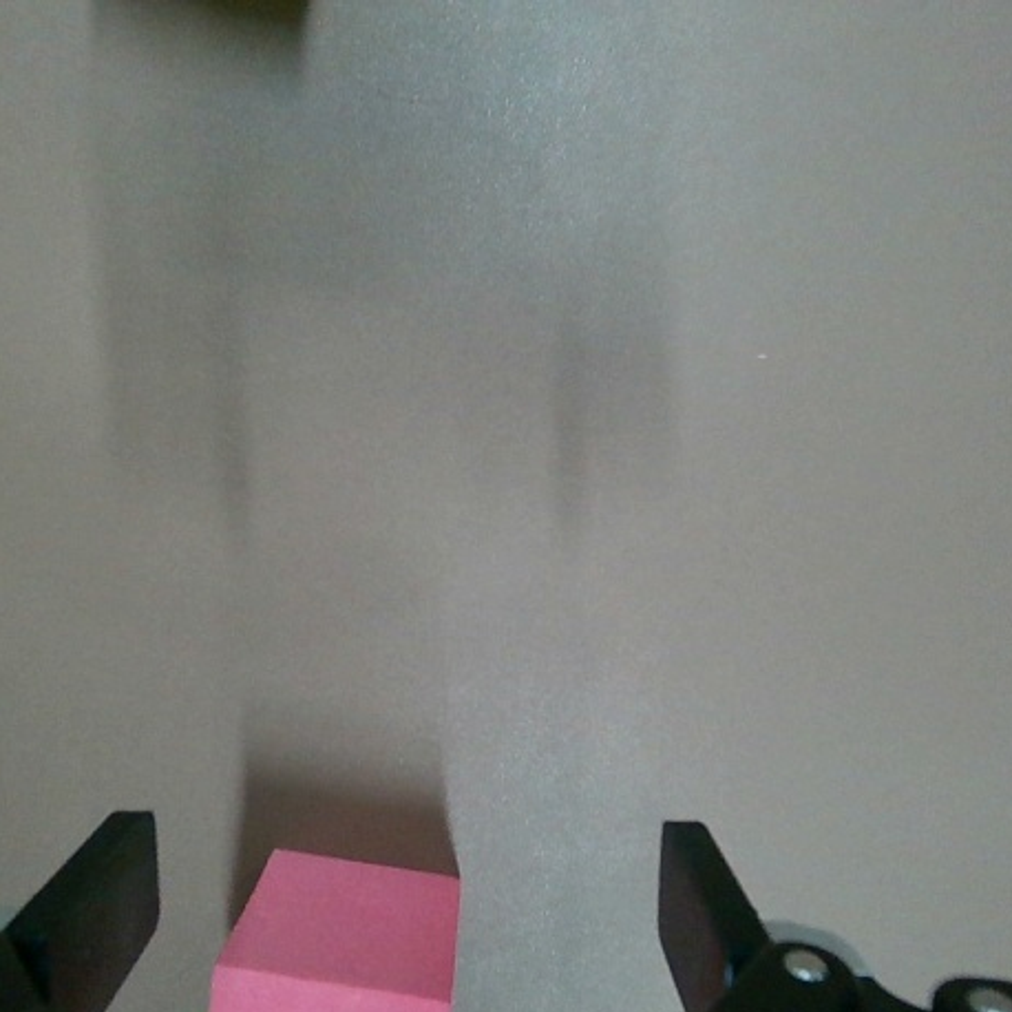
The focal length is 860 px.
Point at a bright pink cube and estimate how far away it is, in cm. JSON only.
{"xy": [336, 960], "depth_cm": 22.0}
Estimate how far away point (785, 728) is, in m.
0.259
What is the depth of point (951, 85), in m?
0.235
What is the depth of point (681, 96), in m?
0.236
